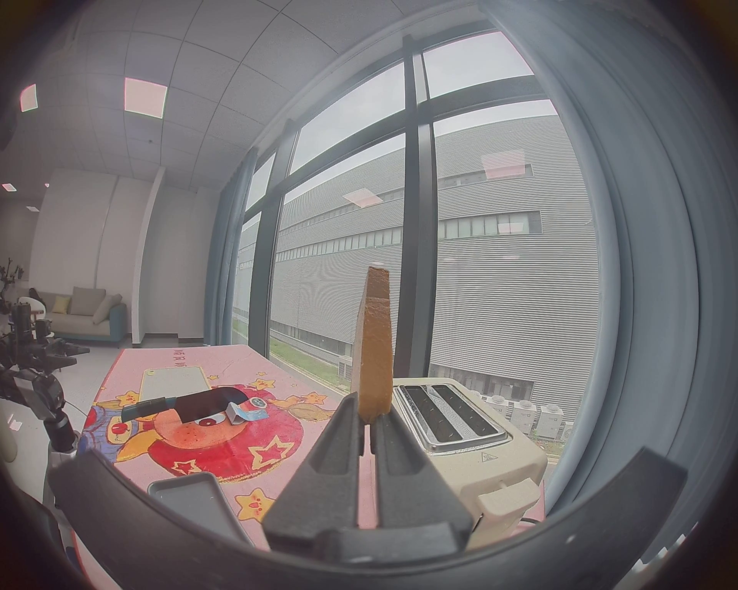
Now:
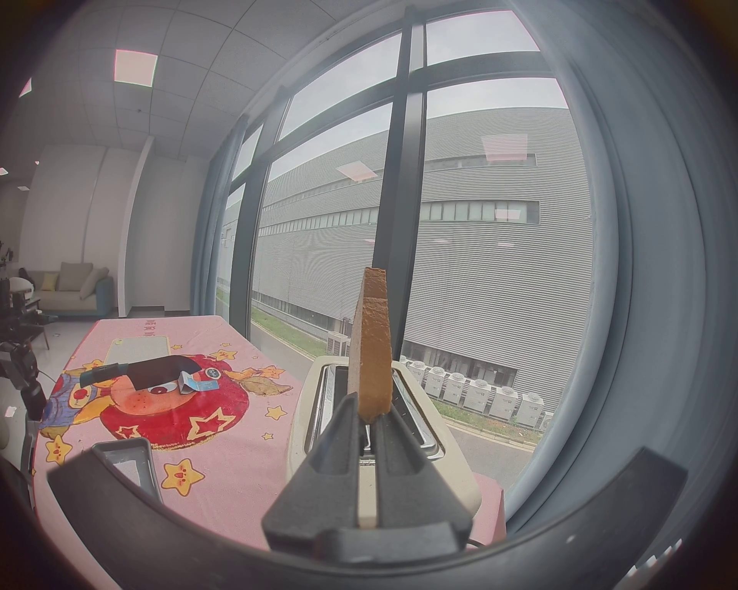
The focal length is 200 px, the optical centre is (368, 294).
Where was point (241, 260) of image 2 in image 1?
[259, 289]
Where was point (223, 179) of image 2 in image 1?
[237, 210]
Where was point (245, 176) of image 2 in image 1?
[260, 206]
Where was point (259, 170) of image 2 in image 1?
[273, 200]
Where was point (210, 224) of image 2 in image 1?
[226, 253]
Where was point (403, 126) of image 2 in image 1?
[417, 158]
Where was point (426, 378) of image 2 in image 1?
hidden
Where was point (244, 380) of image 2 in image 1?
[291, 407]
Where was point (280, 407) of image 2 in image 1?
hidden
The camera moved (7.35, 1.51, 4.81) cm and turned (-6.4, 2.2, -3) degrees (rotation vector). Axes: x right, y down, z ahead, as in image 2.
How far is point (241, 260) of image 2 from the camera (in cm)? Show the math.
Match in image 1: (259, 289)
Lens distortion: too large to triangulate
Depth ≈ 147.0 cm
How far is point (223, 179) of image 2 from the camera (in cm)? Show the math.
Match in image 1: (237, 210)
Lens distortion: too large to triangulate
Depth ≈ 173.2 cm
